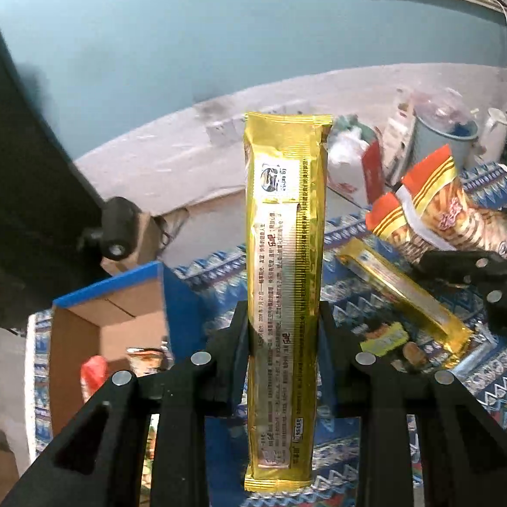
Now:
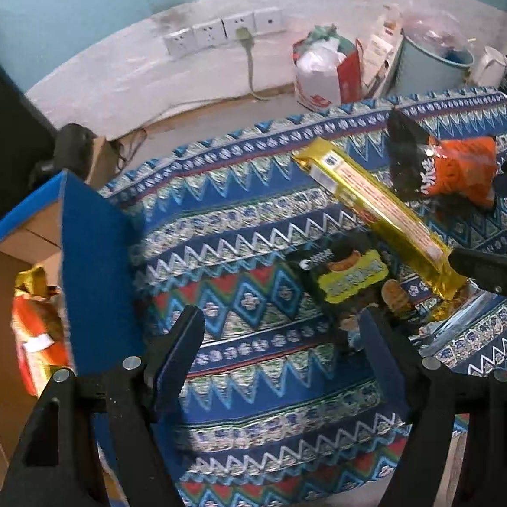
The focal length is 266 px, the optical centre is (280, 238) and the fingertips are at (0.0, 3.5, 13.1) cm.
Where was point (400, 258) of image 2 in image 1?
[417, 326]
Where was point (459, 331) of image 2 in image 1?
[465, 375]
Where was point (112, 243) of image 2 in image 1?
[192, 318]
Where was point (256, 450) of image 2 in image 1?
[310, 474]
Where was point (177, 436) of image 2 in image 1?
[243, 469]
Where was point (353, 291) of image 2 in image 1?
[383, 353]
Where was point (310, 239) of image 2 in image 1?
[350, 317]
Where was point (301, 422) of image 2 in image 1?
[346, 451]
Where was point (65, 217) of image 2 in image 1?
[166, 297]
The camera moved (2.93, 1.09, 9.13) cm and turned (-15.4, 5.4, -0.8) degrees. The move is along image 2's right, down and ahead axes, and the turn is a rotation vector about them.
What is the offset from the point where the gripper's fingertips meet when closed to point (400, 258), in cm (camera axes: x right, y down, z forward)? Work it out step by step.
In image 1: (417, 326)
Lens distortion: too large to triangulate
Estimated depth ≈ 25.3 cm
Right of the camera ≈ 12.3 cm
Down from the camera ≈ 2.1 cm
From the fingertips = (right, down, depth) - fingertips = (12.3, 2.1, 25.3) - (0.0, 3.5, 13.1) = (12.3, -1.4, 12.2) cm
If I closed now, would that point be between the fingertips? no
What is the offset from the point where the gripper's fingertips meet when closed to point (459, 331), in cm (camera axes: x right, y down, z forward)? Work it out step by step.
In image 1: (465, 375)
Lens distortion: too large to triangulate
Estimated depth ≈ 21.3 cm
Right of the camera ≈ 18.3 cm
Down from the camera ≈ 9.4 cm
From the fingertips = (right, down, depth) - fingertips = (18.3, 9.4, 21.3) - (0.0, 3.5, 13.1) = (18.3, 5.9, 8.2) cm
If I closed now, would that point be between the fingertips? no
